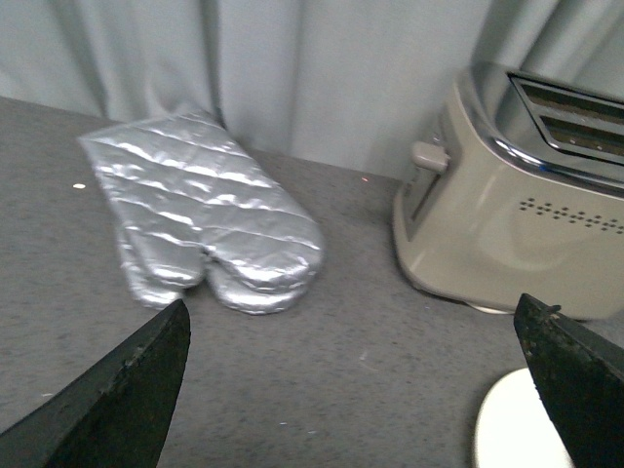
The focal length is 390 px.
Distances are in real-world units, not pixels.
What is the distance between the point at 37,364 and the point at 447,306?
36.4 centimetres

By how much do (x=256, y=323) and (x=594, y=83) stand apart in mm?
456

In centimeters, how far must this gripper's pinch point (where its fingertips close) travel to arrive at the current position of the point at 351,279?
30.2

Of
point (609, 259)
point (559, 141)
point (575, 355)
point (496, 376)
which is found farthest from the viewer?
point (496, 376)

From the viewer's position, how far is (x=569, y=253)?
32.0 centimetres

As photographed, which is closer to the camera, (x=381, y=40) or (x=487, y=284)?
(x=487, y=284)

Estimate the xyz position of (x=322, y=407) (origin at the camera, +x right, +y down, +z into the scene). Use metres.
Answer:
(0.008, 0.132, 0.307)

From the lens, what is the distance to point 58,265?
341 mm

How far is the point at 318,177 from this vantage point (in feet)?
1.65

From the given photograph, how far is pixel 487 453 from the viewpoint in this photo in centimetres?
29.8

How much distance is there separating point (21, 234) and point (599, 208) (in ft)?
1.58

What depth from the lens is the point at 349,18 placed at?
394 millimetres

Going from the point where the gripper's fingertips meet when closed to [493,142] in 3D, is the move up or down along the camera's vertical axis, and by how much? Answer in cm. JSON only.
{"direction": "up", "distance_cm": 8.8}

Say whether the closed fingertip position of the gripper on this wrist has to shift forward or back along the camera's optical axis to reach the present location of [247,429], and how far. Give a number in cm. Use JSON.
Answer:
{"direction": "forward", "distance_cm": 18.2}

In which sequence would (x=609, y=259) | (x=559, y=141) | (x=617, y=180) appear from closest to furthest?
(x=617, y=180) → (x=559, y=141) → (x=609, y=259)

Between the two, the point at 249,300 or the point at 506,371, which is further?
the point at 506,371

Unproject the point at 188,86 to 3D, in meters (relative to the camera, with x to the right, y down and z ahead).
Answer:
(-0.143, -0.178, 0.449)

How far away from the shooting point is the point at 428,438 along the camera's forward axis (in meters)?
0.31

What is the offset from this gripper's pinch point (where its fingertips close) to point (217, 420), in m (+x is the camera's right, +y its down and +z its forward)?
(-0.079, 0.114, 0.182)

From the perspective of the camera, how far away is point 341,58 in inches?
16.74

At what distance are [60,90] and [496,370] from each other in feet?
1.89

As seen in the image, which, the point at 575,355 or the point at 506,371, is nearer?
the point at 575,355

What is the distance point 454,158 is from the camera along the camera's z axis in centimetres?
31.3

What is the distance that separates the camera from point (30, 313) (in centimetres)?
30.7

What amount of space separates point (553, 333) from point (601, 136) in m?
0.34

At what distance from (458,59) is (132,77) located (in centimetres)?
37.5

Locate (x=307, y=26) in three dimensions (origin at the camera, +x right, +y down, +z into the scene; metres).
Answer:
(-0.004, -0.221, 0.402)
